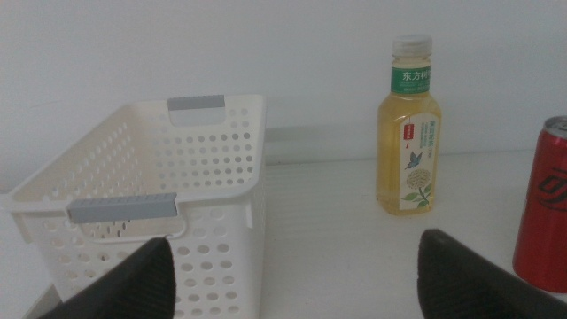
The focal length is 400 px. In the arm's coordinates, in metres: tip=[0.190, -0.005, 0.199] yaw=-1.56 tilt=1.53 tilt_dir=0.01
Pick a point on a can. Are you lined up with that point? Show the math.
Can: pixel (541, 221)
Spot straight below the gripper: below the image
Error right in the image ≈ 0.211 m
Error up in the image ≈ 0.194 m
Image right, in the arm's axes = (cos(yaw), sin(yaw)) = (cos(-1.56), sin(-1.56)) = (0.011, -1.000)
Image up, in the arm's axes = (-sin(yaw), cos(yaw)) = (1.000, 0.011)
Move = error right × image right + error up × image up = 0.211 × (0.011, -1.000) + 0.194 × (1.000, 0.011) = (0.196, -0.209) m
Goal = tip + move = (0.190, -0.005) + (0.196, -0.209) = (0.386, -0.214) m
Distance to move = √(0.196² + (-0.209)²) = 0.287 m
Lined up (within 0.02 m)? 0.287 ≥ 0.02, so no
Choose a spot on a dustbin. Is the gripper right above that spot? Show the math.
Dustbin: pixel (213, 151)
Spot straight below the gripper: below the image
Error right in the image ≈ -0.102 m
Error up in the image ≈ 0.389 m
Image right, in the arm's axes = (cos(yaw), sin(yaw)) = (cos(-1.56), sin(-1.56)) = (0.011, -1.000)
Image up, in the arm's axes = (-sin(yaw), cos(yaw)) = (1.000, 0.011)
Move = error right × image right + error up × image up = -0.102 × (0.011, -1.000) + 0.389 × (1.000, 0.011) = (0.388, 0.106) m
Goal = tip + move = (0.190, -0.005) + (0.388, 0.106) = (0.578, 0.101) m
Distance to move = √(0.388² + 0.106²) = 0.402 m
Lined up (within 0.02 m)? 0.402 ≥ 0.02, so no
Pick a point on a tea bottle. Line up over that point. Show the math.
Tea bottle: pixel (409, 133)
Spot straight below the gripper: below the image
Error right in the image ≈ 0.130 m
Error up in the image ≈ 0.315 m
Image right, in the arm's axes = (cos(yaw), sin(yaw)) = (cos(-1.56), sin(-1.56)) = (0.011, -1.000)
Image up, in the arm's axes = (-sin(yaw), cos(yaw)) = (1.000, 0.011)
Move = error right × image right + error up × image up = 0.130 × (0.011, -1.000) + 0.315 × (1.000, 0.011) = (0.316, -0.127) m
Goal = tip + move = (0.190, -0.005) + (0.316, -0.127) = (0.506, -0.132) m
Distance to move = √(0.316² + (-0.127)²) = 0.341 m
Lined up to begin with (within 0.02 m)? 0.341 ≥ 0.02, so no
